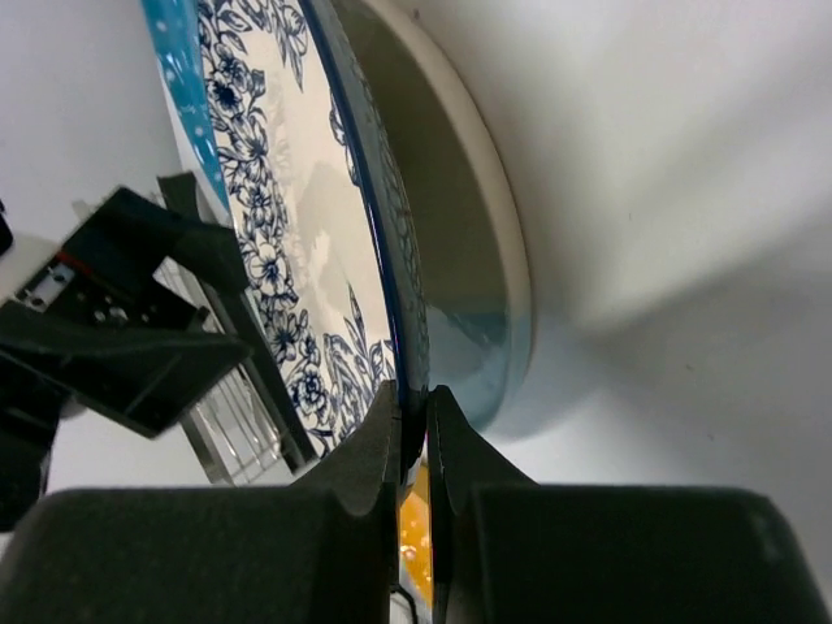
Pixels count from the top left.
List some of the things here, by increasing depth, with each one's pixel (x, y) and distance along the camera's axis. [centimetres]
1. white bowl: [476, 282], 18.6 cm
2. blue plastic object: [173, 27], 37.5 cm

